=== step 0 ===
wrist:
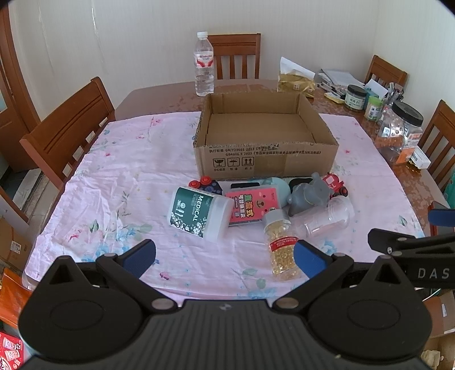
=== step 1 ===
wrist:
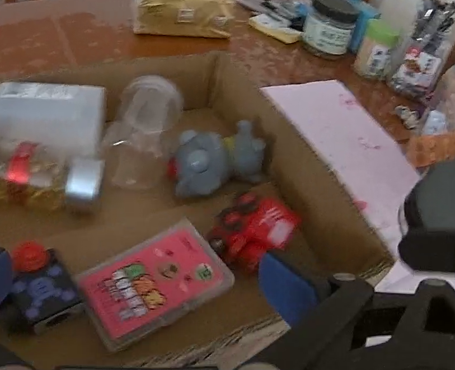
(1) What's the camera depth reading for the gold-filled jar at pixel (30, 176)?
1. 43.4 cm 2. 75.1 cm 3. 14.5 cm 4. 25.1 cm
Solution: 4
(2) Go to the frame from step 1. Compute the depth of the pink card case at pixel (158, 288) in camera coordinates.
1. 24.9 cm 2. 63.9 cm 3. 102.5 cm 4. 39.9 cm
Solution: 1
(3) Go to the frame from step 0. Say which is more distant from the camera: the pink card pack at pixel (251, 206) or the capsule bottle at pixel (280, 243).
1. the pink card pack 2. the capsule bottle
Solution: 1
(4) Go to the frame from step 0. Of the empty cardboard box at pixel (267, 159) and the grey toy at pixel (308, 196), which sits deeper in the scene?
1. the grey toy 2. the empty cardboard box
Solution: 2
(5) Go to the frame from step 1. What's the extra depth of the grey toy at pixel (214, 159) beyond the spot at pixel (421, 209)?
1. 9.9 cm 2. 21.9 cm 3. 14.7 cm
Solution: 3
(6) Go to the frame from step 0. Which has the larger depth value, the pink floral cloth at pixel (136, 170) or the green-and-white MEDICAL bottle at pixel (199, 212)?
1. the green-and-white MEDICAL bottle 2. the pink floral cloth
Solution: 2
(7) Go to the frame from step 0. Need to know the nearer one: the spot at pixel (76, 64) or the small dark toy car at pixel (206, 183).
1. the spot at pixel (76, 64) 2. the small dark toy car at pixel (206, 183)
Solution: 2
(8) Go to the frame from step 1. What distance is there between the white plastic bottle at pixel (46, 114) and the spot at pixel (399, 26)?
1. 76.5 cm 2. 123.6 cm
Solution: 2
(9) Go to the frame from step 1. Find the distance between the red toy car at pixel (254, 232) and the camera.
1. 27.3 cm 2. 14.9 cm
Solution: 1
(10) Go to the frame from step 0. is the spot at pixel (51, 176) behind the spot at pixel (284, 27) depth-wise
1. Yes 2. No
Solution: 2
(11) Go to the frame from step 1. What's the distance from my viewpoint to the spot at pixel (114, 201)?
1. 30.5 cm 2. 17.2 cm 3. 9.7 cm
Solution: 1
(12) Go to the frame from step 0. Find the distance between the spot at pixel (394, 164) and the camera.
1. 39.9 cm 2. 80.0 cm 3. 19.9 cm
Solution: 1
